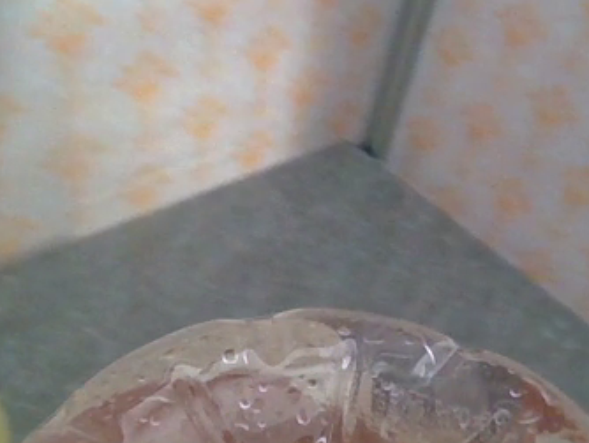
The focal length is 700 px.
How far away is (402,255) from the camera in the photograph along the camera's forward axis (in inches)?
29.75

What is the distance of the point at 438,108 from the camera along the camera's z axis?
0.856 m

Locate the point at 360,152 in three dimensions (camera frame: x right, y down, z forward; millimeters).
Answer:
(86, -88, 893)

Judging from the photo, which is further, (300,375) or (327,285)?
(327,285)

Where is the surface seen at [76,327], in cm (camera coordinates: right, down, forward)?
(-18.9, 9.2, 60.9)

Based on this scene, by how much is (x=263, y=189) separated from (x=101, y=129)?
220mm

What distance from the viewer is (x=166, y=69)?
0.646 meters

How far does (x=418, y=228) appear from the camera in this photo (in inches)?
31.32

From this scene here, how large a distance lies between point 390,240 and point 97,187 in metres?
0.315

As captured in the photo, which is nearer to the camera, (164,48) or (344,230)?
(164,48)

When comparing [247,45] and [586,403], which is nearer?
[586,403]

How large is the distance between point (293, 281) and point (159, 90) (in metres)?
0.224

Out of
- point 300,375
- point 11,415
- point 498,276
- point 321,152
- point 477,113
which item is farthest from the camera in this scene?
point 321,152

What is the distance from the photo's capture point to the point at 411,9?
2.647 ft

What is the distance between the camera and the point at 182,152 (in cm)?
72.4

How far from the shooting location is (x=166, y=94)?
663 mm

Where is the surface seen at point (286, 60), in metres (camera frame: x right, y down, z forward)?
(-0.008, -0.170, 0.748)

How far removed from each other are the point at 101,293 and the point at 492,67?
486mm

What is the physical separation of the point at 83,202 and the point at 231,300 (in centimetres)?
17.0

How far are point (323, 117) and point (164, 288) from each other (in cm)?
31.3

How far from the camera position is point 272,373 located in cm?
6.9

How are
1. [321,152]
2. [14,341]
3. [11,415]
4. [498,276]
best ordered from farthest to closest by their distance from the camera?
1. [321,152]
2. [498,276]
3. [14,341]
4. [11,415]

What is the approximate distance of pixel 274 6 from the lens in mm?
688
